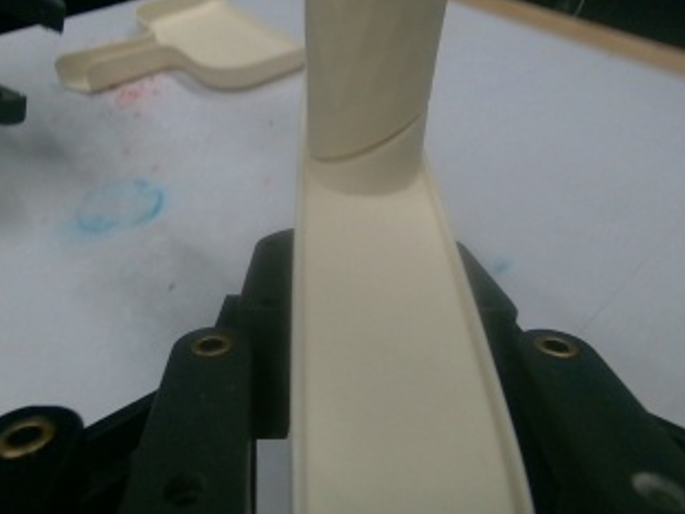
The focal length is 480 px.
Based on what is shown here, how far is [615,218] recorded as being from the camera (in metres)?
0.27

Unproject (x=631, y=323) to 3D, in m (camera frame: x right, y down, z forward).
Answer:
(0.129, 0.030, 0.220)

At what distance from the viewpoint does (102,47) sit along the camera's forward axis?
0.35 m

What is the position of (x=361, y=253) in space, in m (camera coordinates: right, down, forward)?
(0.003, -0.001, 0.088)

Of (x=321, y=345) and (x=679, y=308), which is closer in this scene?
(x=321, y=345)

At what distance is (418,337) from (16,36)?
0.51 meters

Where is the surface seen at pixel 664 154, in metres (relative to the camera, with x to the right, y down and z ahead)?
(0.202, -0.064, 0.310)

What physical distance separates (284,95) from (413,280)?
0.989 ft

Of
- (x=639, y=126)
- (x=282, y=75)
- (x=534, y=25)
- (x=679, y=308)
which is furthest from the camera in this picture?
(x=534, y=25)

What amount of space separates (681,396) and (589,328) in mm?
41

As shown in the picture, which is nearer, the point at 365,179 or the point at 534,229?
the point at 365,179

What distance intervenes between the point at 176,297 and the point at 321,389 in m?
0.17

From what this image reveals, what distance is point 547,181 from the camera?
289mm

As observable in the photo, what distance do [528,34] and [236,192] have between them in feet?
1.05

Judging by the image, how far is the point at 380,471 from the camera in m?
0.06

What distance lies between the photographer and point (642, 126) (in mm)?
332

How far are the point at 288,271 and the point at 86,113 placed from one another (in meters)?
0.32

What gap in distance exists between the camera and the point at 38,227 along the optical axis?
25.4 centimetres

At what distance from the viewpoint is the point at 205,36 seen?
1.382 ft

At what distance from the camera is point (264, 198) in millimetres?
273

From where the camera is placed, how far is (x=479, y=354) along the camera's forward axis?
2.94 inches

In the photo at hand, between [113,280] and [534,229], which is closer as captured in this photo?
[113,280]

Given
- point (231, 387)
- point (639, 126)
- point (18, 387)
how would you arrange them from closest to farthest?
point (231, 387)
point (18, 387)
point (639, 126)
